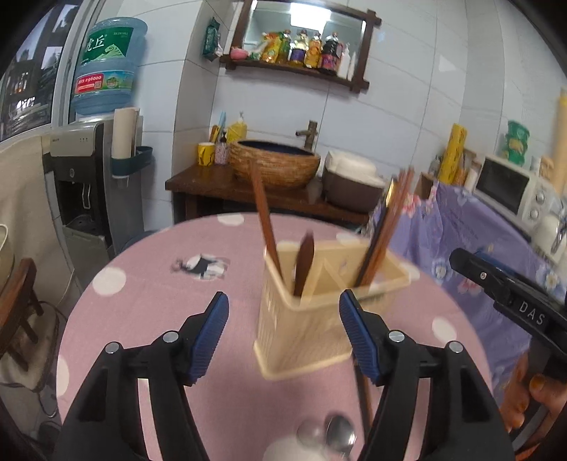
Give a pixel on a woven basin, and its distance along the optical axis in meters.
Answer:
[276, 170], 0.738 meters

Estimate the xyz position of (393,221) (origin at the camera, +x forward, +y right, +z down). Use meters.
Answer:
(0.229, 0.126, -0.019)

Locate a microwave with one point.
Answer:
(507,188)

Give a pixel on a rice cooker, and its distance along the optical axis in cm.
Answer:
[351, 184], 69.5 cm

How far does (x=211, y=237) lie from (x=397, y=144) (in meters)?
1.140

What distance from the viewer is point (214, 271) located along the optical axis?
0.374m

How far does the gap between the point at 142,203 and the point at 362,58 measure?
1300mm

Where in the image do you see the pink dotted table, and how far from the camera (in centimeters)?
(152, 301), 28.0 centimeters

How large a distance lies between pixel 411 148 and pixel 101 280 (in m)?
1.459

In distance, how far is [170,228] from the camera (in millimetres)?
453

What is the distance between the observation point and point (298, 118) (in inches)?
39.77

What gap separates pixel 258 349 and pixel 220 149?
947mm

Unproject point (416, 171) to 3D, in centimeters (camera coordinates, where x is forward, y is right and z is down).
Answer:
(112.2, 82.3, -41.4)

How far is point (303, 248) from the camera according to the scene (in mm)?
198

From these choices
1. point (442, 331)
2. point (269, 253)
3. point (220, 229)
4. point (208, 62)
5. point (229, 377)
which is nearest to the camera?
point (269, 253)

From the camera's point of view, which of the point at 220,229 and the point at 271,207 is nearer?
the point at 220,229

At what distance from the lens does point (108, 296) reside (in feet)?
0.841

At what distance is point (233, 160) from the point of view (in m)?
0.789

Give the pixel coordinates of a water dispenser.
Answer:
[89,184]

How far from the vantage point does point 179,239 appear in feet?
1.404

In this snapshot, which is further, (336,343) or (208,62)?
(208,62)

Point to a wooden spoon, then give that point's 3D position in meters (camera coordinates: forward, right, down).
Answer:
(305, 262), at (0.203, 0.020, 0.023)

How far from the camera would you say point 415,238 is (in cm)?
74.5
